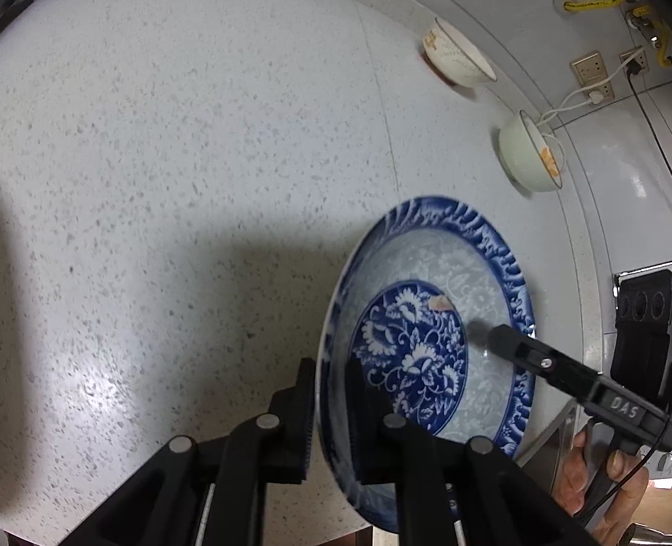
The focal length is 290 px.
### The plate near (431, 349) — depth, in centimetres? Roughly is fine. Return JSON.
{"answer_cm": 14}

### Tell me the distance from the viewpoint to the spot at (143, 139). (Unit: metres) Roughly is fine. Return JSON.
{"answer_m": 0.11}

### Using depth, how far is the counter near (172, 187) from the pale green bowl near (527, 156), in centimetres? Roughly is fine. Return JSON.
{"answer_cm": 35}

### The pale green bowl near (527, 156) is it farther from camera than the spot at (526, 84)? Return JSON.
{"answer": false}

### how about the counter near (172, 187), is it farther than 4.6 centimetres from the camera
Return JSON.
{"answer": true}

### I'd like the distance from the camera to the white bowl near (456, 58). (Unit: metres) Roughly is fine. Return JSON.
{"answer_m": 0.25}

